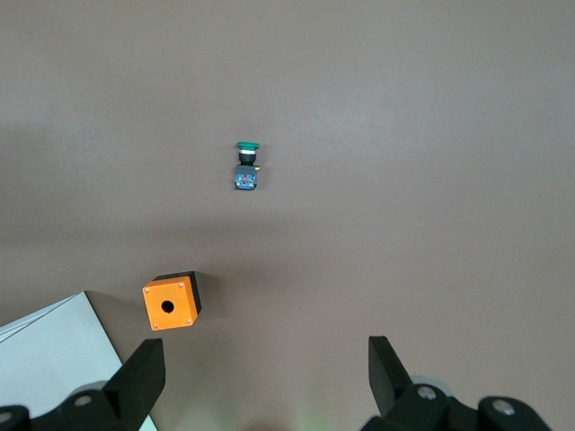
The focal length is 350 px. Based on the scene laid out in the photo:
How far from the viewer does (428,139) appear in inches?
23.32

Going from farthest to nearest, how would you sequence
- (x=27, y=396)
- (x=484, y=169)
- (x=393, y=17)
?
(x=484, y=169), (x=393, y=17), (x=27, y=396)

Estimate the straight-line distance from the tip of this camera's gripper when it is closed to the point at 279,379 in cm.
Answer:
56.1

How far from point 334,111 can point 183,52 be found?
0.888 feet

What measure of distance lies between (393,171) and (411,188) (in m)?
0.04

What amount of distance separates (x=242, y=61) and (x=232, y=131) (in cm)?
11.6

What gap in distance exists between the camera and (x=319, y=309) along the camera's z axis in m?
0.64

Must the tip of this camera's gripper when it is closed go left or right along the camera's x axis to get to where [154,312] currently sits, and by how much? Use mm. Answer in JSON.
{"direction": "left", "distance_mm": 217}

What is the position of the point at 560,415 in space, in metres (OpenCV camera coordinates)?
(0.522, 0.383, 0.668)

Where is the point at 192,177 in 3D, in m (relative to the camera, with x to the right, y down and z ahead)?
(-0.169, -0.069, 0.608)

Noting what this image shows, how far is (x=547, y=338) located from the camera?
64.5cm

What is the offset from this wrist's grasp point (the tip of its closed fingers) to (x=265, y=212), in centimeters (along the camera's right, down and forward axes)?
(-3.2, -6.8, 45.2)

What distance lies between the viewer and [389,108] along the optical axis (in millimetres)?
585

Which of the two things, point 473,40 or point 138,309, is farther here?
point 138,309

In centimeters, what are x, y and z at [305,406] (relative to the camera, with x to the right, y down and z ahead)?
(3.2, 36.9, 67.3)

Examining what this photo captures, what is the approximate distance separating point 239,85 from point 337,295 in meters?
0.41

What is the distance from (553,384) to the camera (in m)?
0.66

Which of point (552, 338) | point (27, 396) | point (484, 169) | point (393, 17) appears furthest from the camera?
point (552, 338)

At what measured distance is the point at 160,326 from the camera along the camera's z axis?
0.58 metres

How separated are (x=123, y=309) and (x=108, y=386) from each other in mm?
597

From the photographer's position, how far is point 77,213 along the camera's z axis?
2.031 feet

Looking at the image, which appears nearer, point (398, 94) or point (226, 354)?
point (398, 94)

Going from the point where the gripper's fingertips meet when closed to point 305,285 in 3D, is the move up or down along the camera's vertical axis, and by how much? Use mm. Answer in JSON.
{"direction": "down", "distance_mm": 66}

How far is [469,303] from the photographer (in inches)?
25.05

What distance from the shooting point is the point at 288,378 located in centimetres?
66.4

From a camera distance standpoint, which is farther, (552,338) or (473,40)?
(552,338)

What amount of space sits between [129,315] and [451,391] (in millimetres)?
630
